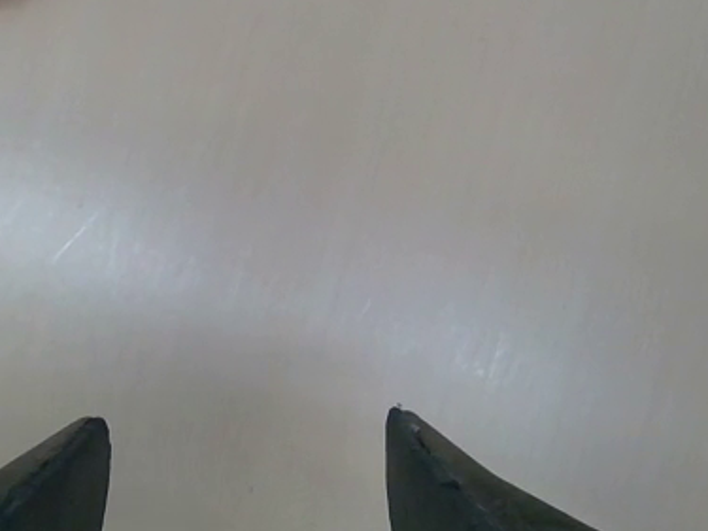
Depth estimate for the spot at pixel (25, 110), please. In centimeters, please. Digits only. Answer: 29.9
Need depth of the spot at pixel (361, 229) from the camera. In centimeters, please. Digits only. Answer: 29.7
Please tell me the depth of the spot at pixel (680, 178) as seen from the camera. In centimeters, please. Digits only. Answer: 30.4
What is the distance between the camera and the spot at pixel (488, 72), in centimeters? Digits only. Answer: 30.7
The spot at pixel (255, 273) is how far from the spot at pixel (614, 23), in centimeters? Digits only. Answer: 17.0
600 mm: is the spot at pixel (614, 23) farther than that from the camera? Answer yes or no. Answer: No.
